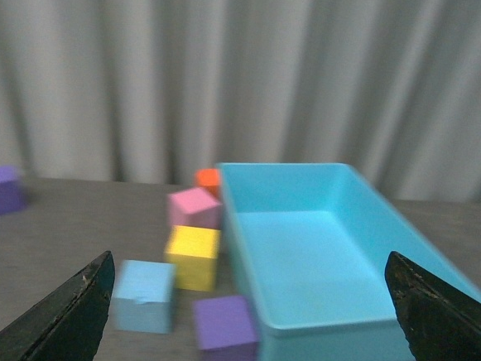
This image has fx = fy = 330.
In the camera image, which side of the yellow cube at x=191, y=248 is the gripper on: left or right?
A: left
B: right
B
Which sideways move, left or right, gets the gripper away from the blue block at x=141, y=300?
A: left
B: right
B
